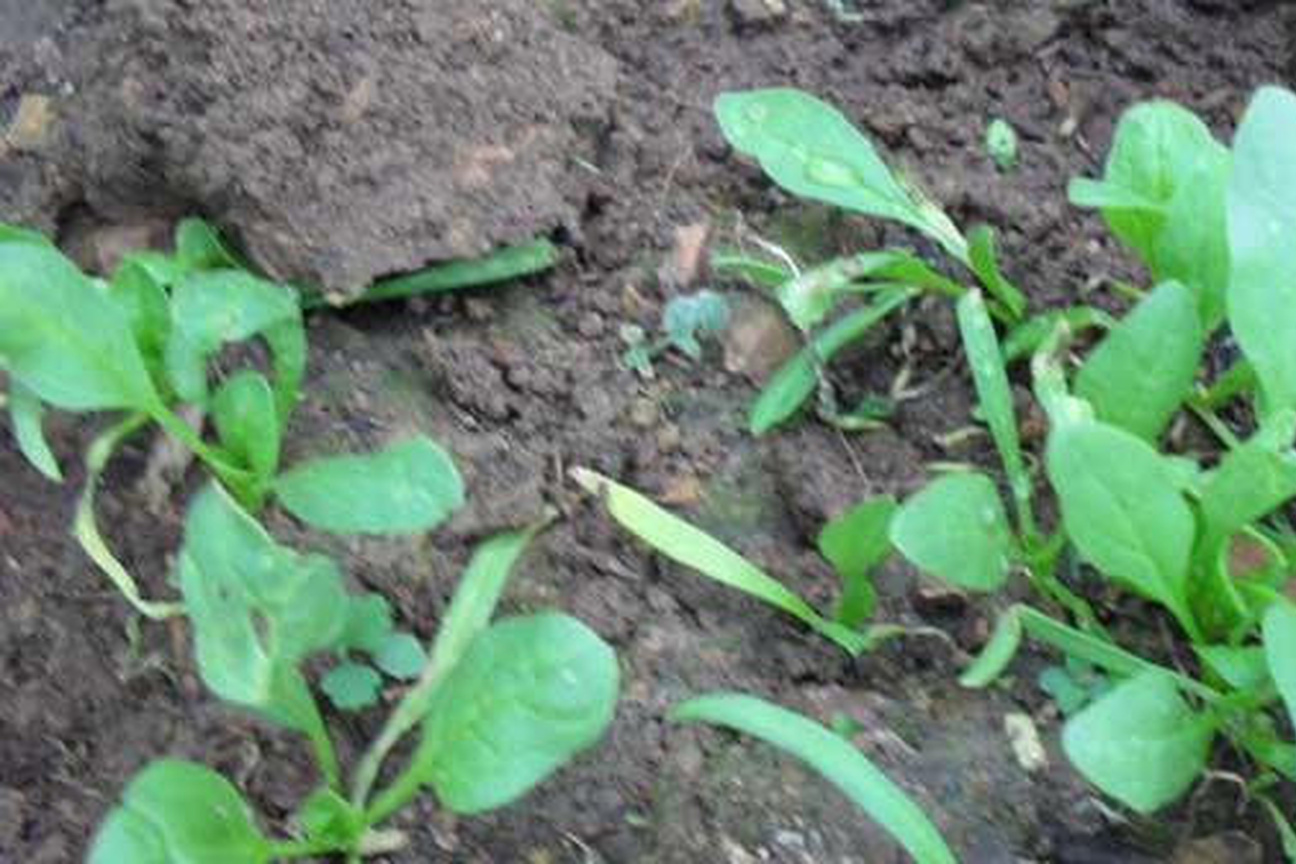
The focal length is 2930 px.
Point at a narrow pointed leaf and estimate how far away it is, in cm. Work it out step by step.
Position in the image: (376, 489)
Edges: (279, 497), (464, 484)
Size in the image = √((464 - 279)² + (497 - 484)²) = 185 px
True size ≈ 3.9 cm
Depth = focal length · true size / size in the image = 2930 · 3.9 / 185 = 61.8 cm
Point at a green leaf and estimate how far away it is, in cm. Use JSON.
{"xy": [1294, 253], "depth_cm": 62.4}
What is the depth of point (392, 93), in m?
0.69
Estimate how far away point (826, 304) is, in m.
0.67
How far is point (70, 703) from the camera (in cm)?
62.9
